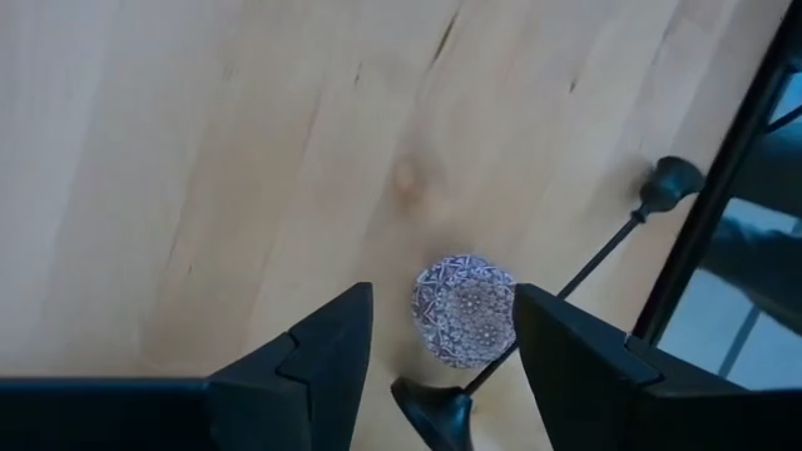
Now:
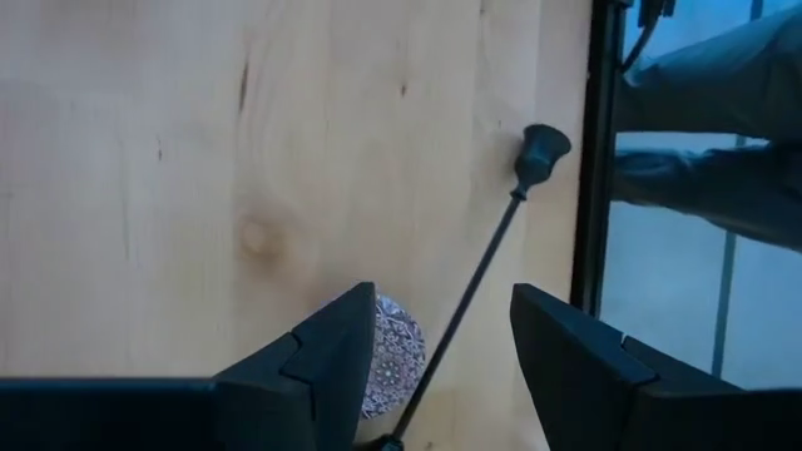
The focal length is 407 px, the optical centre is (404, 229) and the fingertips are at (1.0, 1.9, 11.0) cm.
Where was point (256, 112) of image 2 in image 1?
[445, 67]
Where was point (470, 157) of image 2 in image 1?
[604, 168]
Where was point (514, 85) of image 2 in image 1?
[665, 114]
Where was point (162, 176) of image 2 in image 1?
[350, 100]
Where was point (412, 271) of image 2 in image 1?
[519, 252]
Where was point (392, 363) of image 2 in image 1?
[493, 328]
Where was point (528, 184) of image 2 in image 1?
[650, 210]
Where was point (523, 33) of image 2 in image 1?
[692, 67]
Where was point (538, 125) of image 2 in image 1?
[675, 159]
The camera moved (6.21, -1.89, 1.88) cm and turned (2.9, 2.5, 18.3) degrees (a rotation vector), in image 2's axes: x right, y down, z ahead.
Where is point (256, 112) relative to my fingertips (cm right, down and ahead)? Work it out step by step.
Same point in image 1: (445, 67)
Lens distortion: small
Corrected for the turn = (445, 67) rotated by (-2.9, -2.5, -18.3) degrees = (378, 88)
Parallax in x = 378 - 256 = 122 px
Pixels from centre = 378 - 404 = -26 px
Depth = (focal length * move right - pixels from centre * move ahead) / parallax = (407 * 6.21 - (-26) * 1.88) / 122 = (2527.47 - (-48.88)) / 122 = 2576.35 / 122 = 21.1 cm
Right of the camera = (x - centre x) * depth / focal length = (256 - 404) * 21.1 / 407 = -7.7 cm
Down from the camera = (y - centre y) * depth / focal length = (112 - 229) * 21.1 / 407 = -6.1 cm
Offset = (right, down, depth) - fingertips = (-7.7, -6.1, 21.1) - (1.0, 1.9, 11.0) = (-8.7, -8.0, 10.1) cm
Between the fingers? no
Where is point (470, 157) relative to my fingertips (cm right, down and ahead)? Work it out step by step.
Same point in image 1: (604, 168)
Lens distortion: small
Corrected for the turn = (604, 168) rotated by (-2.9, -2.5, -18.3) degrees = (556, 134)
Parallax in x = 556 - 470 = 86 px
Pixels from centre = 556 - 404 = 152 px
Depth = (focal length * move right - pixels from centre * move ahead) / parallax = (407 * 6.21 - 152 * 1.88) / 86 = (2527.47 - 285.76) / 86 = 2241.71 / 86 = 26.1 cm
Right of the camera = (x - centre x) * depth / focal length = (470 - 404) * 26.1 / 407 = 4.2 cm
Down from the camera = (y - centre y) * depth / focal length = (157 - 229) * 26.1 / 407 = -4.6 cm
Offset = (right, down, depth) - fingertips = (4.2, -4.6, 26.1) - (1.0, 1.9, 11.0) = (3.2, -6.5, 15.1) cm
Between the fingers? no
